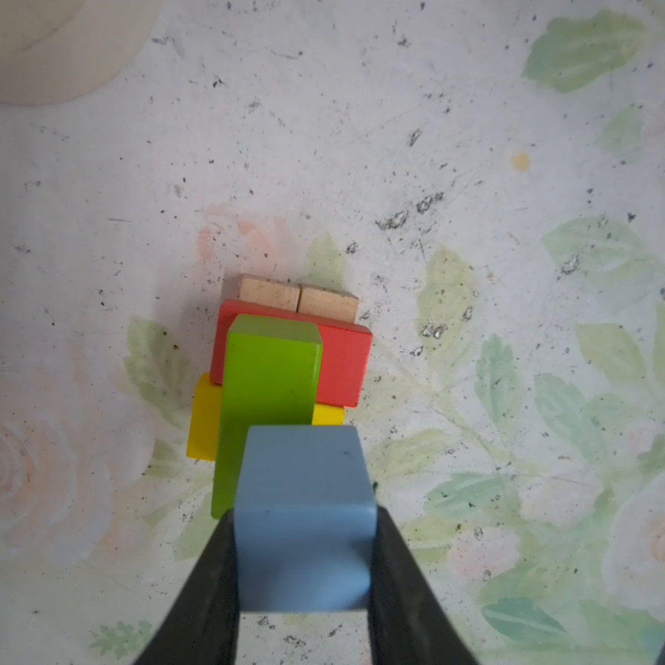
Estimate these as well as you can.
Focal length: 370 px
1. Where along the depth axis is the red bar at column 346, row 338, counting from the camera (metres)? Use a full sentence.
In camera coordinates, the red bar at column 346, row 338 has a depth of 0.146 metres.
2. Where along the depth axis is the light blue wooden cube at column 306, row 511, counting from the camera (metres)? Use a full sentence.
In camera coordinates, the light blue wooden cube at column 306, row 511 has a depth of 0.078 metres.
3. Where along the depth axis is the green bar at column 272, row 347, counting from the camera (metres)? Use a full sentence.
In camera coordinates, the green bar at column 272, row 347 has a depth of 0.114 metres.
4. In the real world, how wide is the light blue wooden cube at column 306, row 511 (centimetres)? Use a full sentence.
The light blue wooden cube at column 306, row 511 has a width of 3.0 centimetres.
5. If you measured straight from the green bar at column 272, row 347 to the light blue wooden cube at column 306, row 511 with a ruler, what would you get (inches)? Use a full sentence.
Between the green bar at column 272, row 347 and the light blue wooden cube at column 306, row 511, the distance is 1.9 inches.
